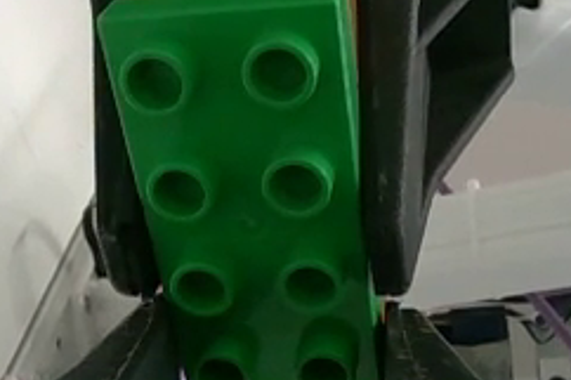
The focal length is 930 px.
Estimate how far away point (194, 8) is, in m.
0.120
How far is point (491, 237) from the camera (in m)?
0.490
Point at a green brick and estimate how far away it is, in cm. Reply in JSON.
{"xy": [232, 76], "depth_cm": 12.4}
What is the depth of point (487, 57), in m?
0.188
